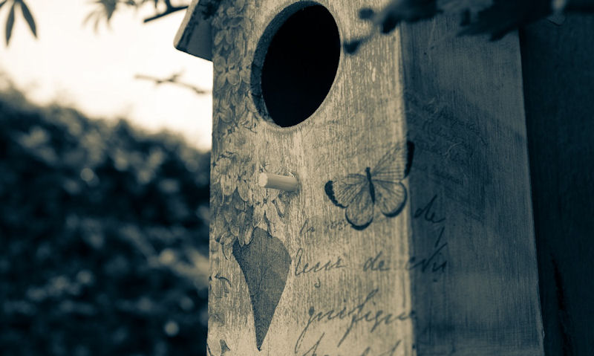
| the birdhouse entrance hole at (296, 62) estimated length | 2.0 inches |
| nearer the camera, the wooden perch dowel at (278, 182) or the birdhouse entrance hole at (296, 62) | the wooden perch dowel |
